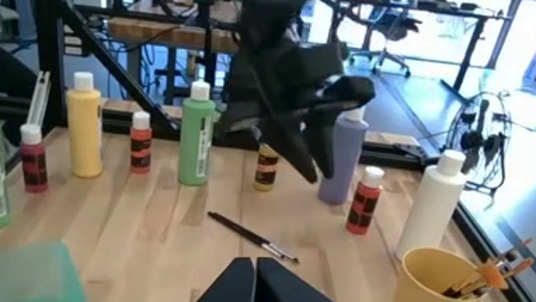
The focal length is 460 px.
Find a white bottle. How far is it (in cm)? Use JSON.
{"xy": [442, 184], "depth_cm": 55.7}
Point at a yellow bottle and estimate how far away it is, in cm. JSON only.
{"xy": [84, 99], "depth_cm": 66.5}
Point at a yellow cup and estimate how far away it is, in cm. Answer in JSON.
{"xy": [437, 268], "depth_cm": 47.7}
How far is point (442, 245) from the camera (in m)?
0.680
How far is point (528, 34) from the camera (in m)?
4.281
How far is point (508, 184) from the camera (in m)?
2.805
